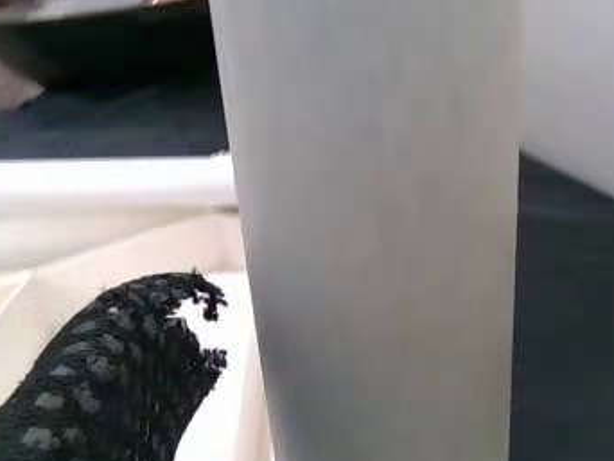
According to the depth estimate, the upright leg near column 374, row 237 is 8.0 cm from the camera.
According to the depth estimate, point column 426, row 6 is 7.2 cm from the camera.
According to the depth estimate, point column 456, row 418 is 8.9 cm from the camera.
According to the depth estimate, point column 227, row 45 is 8.1 cm from the camera.
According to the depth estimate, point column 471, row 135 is 7.8 cm from the camera.
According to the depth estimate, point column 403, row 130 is 7.5 cm from the camera.
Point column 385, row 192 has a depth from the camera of 7.8 cm.
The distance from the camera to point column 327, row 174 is 7.8 cm.
